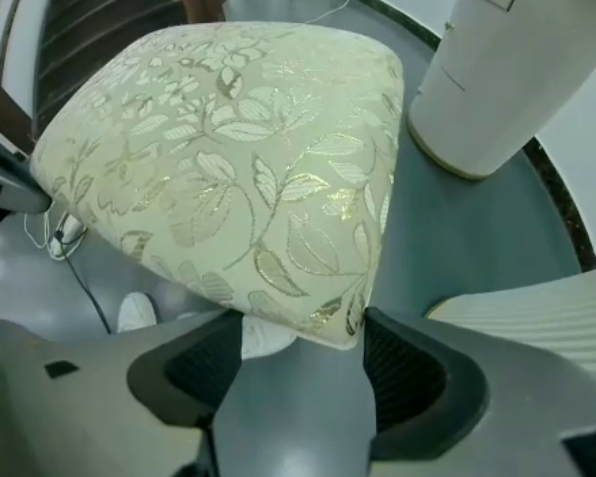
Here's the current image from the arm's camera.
Question: Tell me how far into the scene pixel (183, 330) sits, measured from the camera. (Unit: centimeters)
Answer: 6.7 centimetres

Question: Pixel (414, 362) is how far from the camera? (Unit: centimeters)
Answer: 5.7 centimetres

Question: Between pixel (224, 339) and pixel (406, 367), which is nearer the lens?
Answer: pixel (406, 367)

Question: Could you estimate how far pixel (212, 341) is from the camera? (Unit: centimeters)
Answer: 7.3 centimetres

Question: How far off is pixel (394, 339) from whoever took this picture? (Unit: centimeters)
Answer: 6.8 centimetres

Question: Tell me the distance from the viewpoint to pixel (207, 370). (Unit: centimeters)
Answer: 7.1 centimetres

